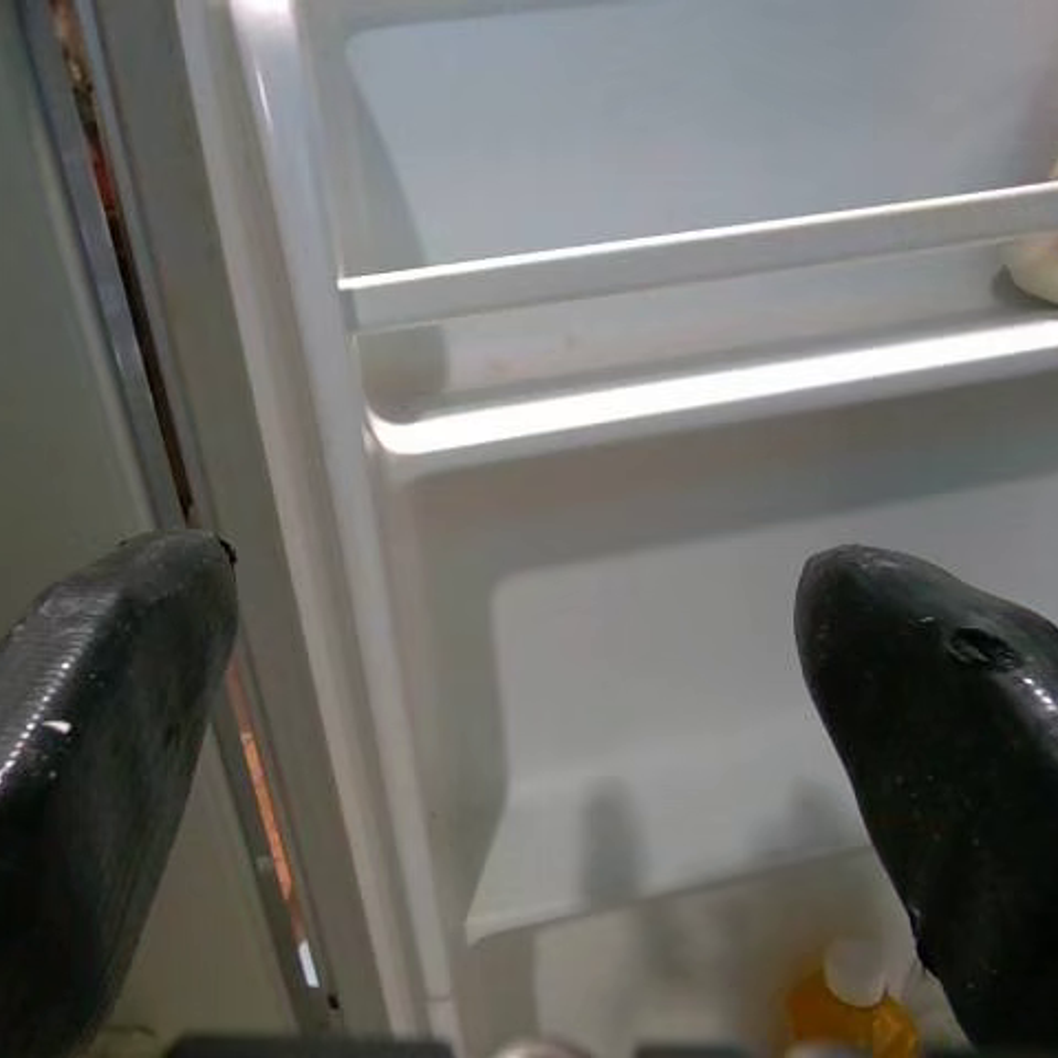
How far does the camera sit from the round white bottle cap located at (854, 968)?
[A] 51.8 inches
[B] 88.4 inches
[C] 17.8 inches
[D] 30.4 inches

C

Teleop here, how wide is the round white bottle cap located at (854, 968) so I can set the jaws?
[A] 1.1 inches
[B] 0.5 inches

A

